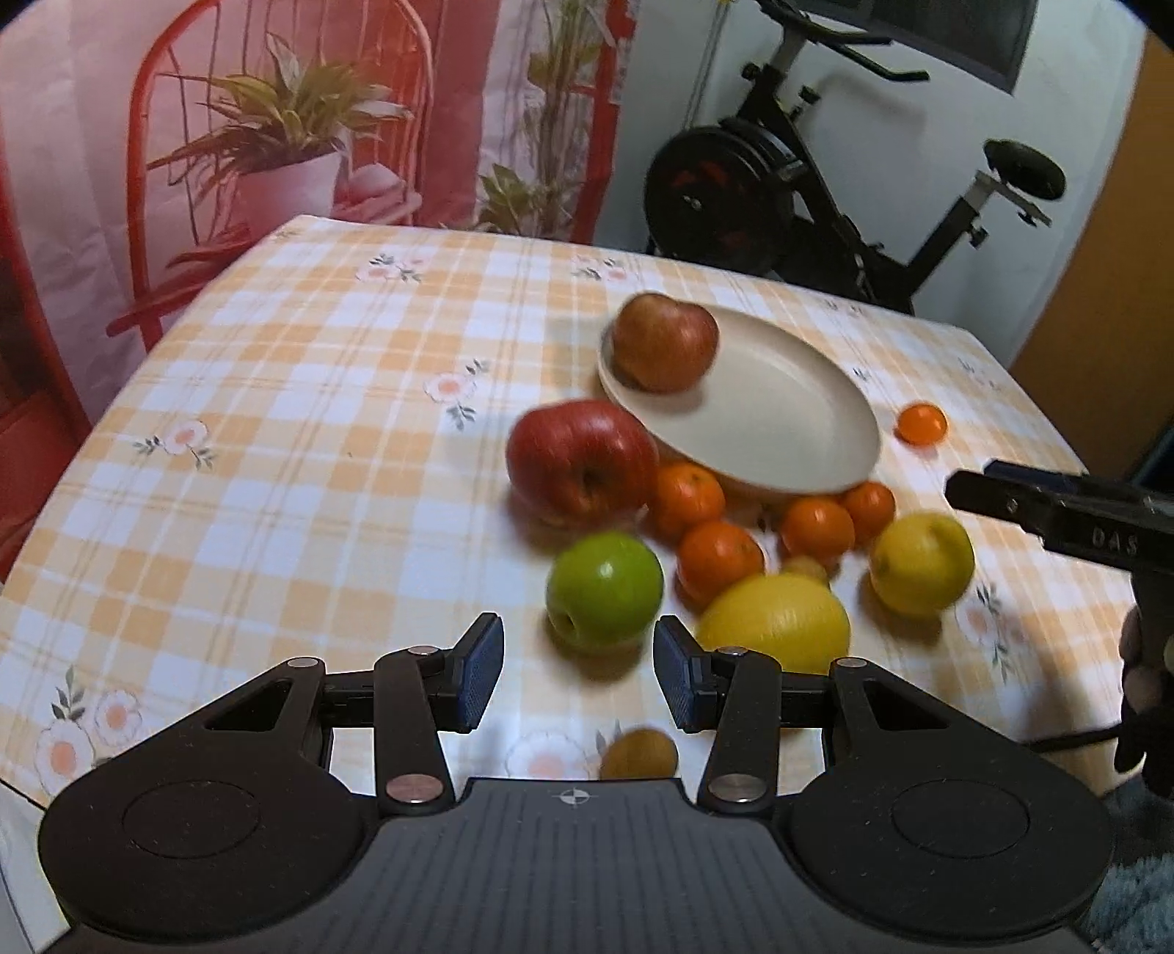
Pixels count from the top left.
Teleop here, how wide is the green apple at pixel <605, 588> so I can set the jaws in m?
0.046 m
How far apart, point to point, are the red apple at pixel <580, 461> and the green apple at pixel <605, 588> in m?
0.059 m
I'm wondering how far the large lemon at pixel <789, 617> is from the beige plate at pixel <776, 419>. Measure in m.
0.199 m
